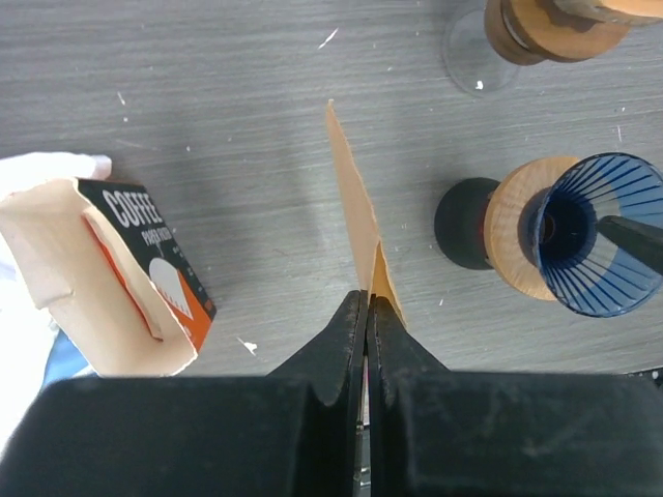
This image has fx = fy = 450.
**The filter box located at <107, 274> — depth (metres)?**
Approx. 0.370 metres

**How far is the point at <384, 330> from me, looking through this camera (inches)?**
Approx. 4.2 inches

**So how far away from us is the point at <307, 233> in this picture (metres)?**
Approx. 0.424 metres

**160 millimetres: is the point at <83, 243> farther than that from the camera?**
Yes

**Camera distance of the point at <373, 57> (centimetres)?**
Approx. 41.1 centimetres

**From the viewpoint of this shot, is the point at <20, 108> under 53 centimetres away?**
Yes

